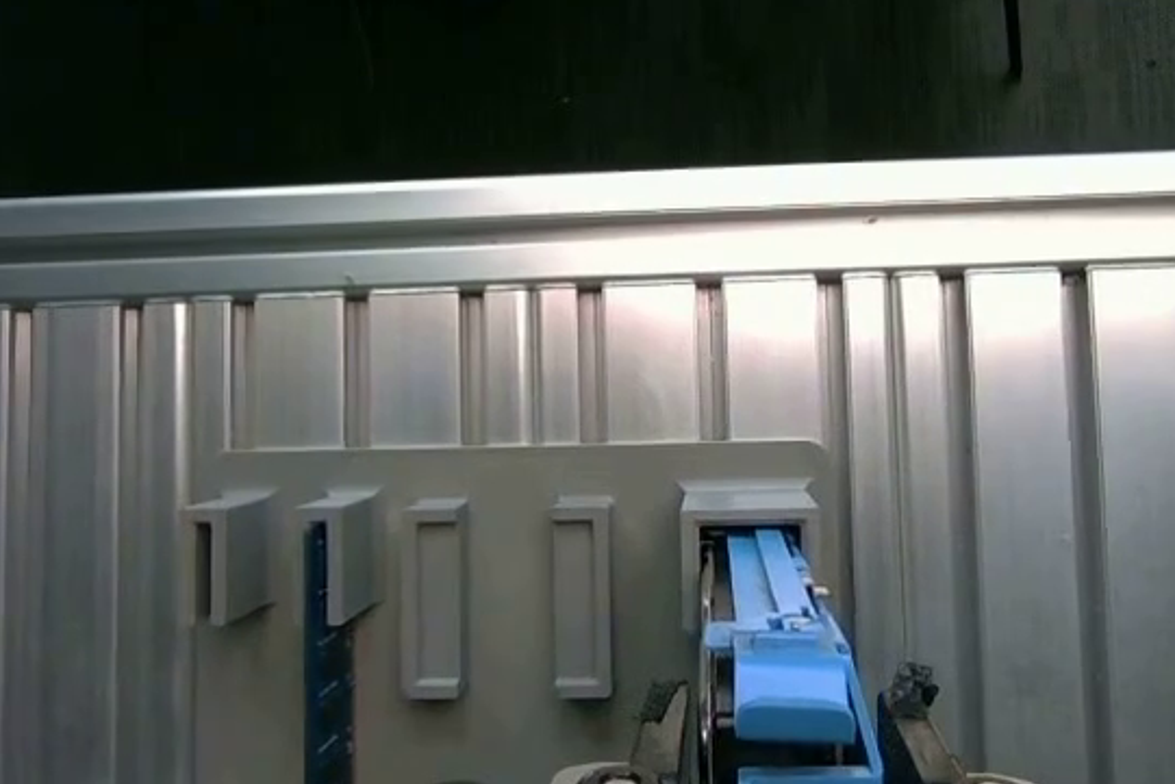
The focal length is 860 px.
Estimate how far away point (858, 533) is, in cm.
27.7
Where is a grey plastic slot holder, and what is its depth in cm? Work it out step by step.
Position in the image: (580, 517)
Edges: (582, 498), (582, 698)
Span in pixels = 698 - 498 = 200 px
Real span ≈ 6.1 cm
Distance from the camera = focal length * real span / span in pixels = 860 * 6.1 / 200 = 26.2 cm
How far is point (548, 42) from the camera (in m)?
1.121
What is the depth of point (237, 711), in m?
0.274
